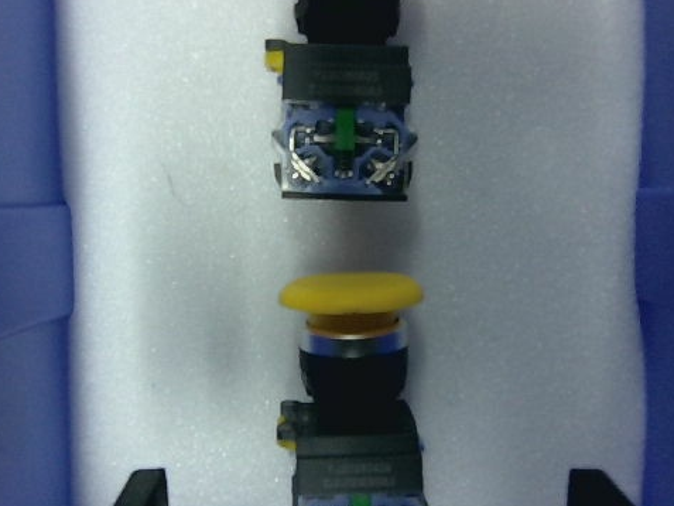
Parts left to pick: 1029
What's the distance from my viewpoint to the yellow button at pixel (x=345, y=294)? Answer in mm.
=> Roughly 173 millimetres from the viewpoint.
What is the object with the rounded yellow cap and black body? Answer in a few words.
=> A mushroom-head push-button switch
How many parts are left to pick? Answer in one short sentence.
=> There are 1029 parts left to pick.
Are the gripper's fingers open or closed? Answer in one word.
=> Open
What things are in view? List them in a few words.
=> Two push-button switches, white surface, blue sides, dark gripper tips
